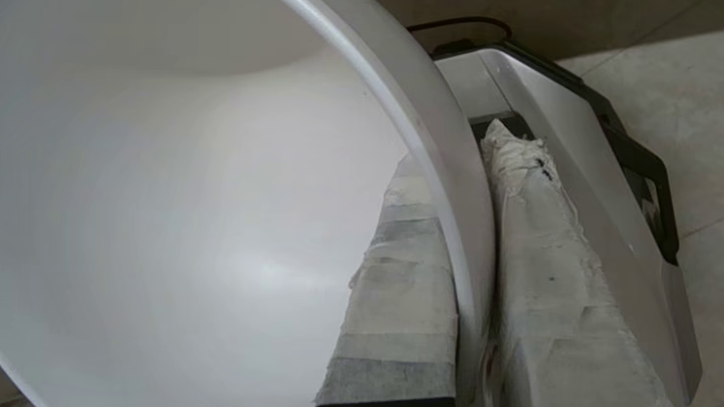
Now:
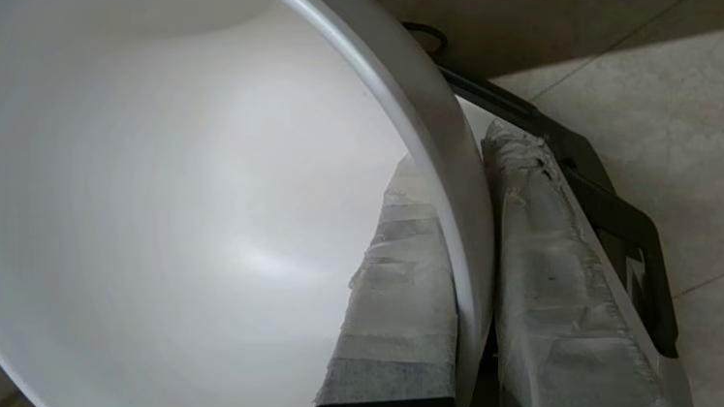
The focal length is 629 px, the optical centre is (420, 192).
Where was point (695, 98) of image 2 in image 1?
[697, 82]
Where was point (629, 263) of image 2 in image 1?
[644, 204]
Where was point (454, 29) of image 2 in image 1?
[515, 25]
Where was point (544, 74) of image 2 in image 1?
[583, 61]
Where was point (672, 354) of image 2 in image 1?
[674, 263]
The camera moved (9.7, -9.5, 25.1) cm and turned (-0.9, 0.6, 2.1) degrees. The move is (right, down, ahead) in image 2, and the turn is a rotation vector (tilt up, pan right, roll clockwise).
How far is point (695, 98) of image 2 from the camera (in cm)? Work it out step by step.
In image 1: (697, 82)
Lens distortion: small
With the camera's turn undone = (697, 82) rotated by (0.9, -0.6, -2.1) degrees = (686, 62)
Parallax in y = 62 − 98 = -36 px
Pixels from centre = 62 − 192 = -130 px
Depth = (focal length × move down − pixels from centre × move ahead) / parallax = (629 × (-9.5) − (-130) × 25.1) / (-36) = (-5975.5 − (-3263)) / (-36) = -2712.5 / (-36) = 75.3 cm
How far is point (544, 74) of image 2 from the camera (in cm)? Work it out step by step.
In image 1: (583, 61)
Lens distortion: small
With the camera's turn undone = (583, 61) rotated by (0.9, -0.6, -2.1) degrees = (571, 45)
Parallax in y = 45 − 74 = -29 px
Pixels from centre = 45 − 192 = -147 px
Depth = (focal length × move down − pixels from centre × move ahead) / parallax = (629 × (-9.5) − (-147) × 25.1) / (-29) = (-5975.5 − (-3689.7)) / (-29) = -2285.8 / (-29) = 78.8 cm
